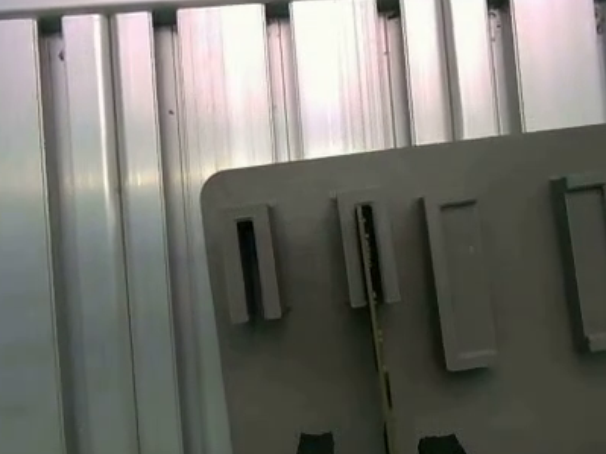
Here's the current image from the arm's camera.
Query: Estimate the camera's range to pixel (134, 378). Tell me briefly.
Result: The depth is 21.1 cm.
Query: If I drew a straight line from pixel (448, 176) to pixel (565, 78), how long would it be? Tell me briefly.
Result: Just about 5.9 cm.
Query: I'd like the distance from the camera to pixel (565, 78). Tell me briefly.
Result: About 21.1 cm.
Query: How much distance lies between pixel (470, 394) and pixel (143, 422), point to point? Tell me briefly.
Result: Somewhere around 11.2 cm.
